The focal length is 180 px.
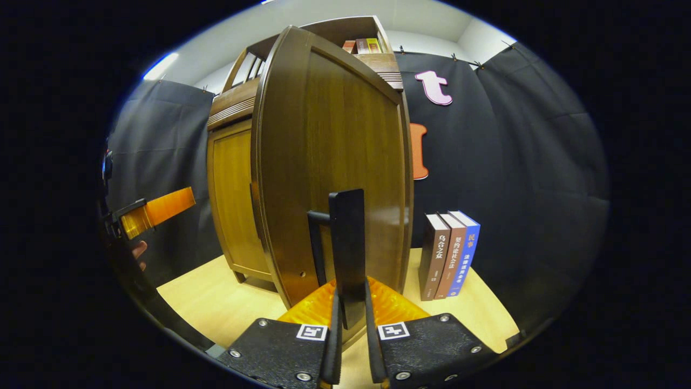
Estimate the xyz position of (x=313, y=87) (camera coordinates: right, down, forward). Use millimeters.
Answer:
(-28, -108, 117)

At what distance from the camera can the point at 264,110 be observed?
3.57 inches

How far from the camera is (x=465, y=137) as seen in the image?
1.880ft

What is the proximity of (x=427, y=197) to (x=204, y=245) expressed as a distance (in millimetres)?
1315

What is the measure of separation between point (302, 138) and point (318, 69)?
8.6 centimetres

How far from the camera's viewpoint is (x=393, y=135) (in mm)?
223

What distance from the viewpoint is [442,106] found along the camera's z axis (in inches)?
22.23

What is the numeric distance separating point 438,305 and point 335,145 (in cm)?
41.0

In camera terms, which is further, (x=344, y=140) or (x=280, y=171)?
(x=344, y=140)

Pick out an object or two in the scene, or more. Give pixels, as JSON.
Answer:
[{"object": "tabletop", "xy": [216, 302]}]

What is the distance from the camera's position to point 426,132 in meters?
0.607

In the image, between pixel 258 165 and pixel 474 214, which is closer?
pixel 258 165

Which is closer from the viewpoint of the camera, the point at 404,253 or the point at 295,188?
the point at 295,188

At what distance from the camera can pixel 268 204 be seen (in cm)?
10.4

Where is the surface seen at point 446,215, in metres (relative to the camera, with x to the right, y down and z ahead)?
(0.232, 0.044, 0.352)

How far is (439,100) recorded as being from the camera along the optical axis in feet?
1.839

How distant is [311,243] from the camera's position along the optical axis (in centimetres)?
13.3

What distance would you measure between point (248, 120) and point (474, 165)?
829 millimetres
